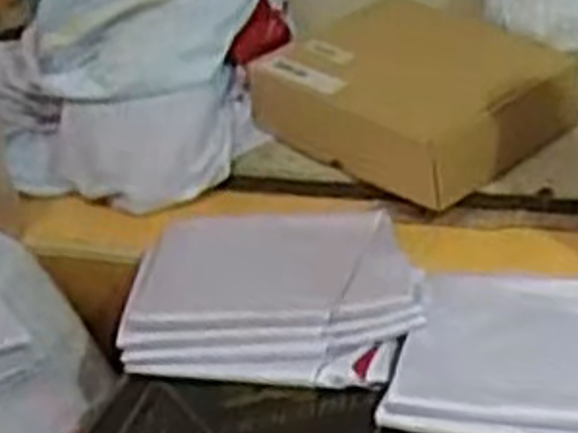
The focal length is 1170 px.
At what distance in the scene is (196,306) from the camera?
3.209 ft

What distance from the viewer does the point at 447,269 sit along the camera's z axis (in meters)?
0.982

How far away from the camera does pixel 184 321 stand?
0.968 meters

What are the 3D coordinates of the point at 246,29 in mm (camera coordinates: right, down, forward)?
(-40, -190, 1229)

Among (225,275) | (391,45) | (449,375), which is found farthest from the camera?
(391,45)

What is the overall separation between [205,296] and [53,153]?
1.068 ft

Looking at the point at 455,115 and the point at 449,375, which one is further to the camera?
the point at 455,115

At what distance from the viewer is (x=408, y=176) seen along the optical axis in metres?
1.032

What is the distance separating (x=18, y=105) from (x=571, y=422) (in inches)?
26.78

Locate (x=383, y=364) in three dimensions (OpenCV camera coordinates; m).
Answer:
(0.075, 0.117, 0.921)

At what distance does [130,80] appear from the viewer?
1181mm

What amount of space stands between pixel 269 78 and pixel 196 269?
0.242 m

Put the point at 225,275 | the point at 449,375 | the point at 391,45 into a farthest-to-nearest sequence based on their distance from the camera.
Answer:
the point at 391,45, the point at 225,275, the point at 449,375

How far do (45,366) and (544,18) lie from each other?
54.7cm

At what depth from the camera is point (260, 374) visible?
3.093ft

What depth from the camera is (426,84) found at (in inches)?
42.51

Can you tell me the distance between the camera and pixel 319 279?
989 mm

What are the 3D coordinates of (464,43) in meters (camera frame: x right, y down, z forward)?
(0.173, -0.170, 1.146)

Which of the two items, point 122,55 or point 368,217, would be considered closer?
point 368,217

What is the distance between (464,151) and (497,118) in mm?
64

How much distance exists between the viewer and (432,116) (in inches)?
40.11

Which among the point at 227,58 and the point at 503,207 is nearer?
the point at 503,207

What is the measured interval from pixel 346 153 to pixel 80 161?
10.30 inches
